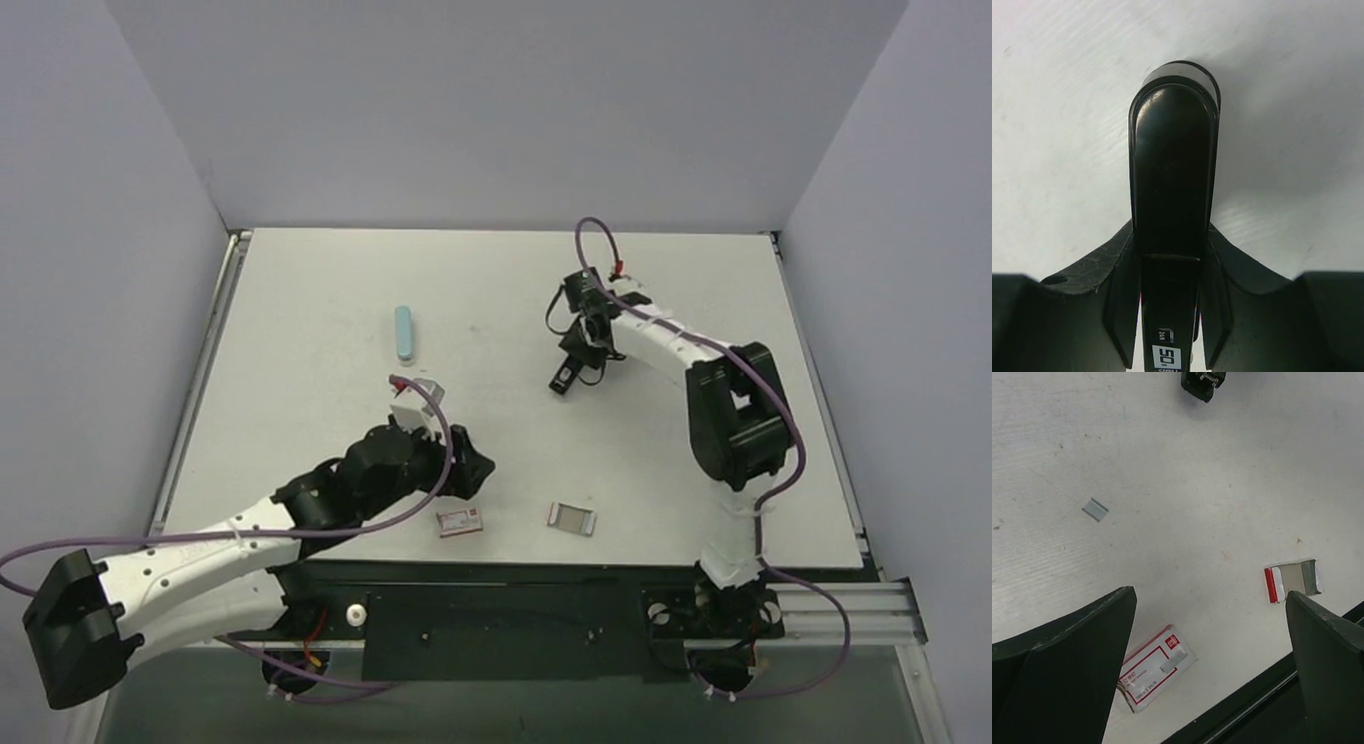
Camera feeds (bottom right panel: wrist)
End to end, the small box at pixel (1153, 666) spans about 6.4cm.
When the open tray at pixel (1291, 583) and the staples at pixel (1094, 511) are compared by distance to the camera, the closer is the staples.
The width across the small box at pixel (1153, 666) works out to 4.1cm.
